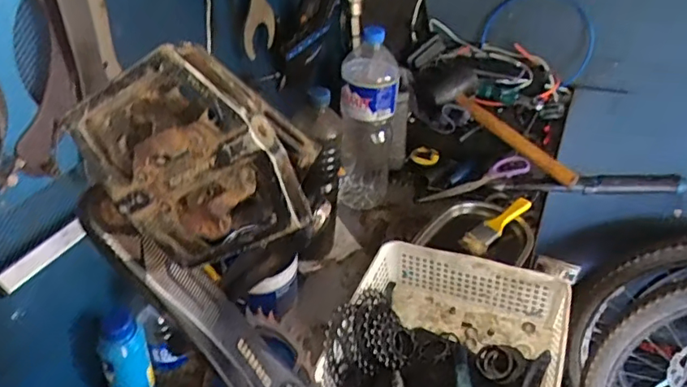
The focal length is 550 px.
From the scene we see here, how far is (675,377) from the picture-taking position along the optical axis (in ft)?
4.272

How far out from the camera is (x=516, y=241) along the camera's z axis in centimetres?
90.2

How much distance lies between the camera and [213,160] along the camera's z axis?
24.2 cm

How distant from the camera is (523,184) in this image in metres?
0.946

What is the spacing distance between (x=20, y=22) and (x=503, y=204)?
0.748 metres

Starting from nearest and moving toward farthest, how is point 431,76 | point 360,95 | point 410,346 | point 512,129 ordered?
point 410,346 < point 360,95 < point 512,129 < point 431,76

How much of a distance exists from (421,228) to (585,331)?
0.718m

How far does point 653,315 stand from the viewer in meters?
1.190

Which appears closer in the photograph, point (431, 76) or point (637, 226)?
point (431, 76)

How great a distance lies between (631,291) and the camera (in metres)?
1.321

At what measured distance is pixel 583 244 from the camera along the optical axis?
4.857 feet

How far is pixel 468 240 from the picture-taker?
85.6 cm

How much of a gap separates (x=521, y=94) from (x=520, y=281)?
542mm

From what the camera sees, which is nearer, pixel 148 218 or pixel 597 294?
pixel 148 218

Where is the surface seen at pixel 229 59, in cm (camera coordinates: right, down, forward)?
(-15.3, -18.0, 73.5)

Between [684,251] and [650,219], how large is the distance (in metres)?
0.131

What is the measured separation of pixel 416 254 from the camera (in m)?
0.749

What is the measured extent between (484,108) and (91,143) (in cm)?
91.7

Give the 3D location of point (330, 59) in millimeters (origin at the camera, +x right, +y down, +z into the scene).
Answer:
(-25, -250, 1022)

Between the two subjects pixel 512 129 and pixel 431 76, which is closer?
pixel 512 129

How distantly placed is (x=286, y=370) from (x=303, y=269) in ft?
1.514

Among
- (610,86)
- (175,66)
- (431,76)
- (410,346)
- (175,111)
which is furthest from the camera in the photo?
(610,86)

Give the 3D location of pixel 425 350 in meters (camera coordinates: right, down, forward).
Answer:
(0.103, 0.198, 0.691)
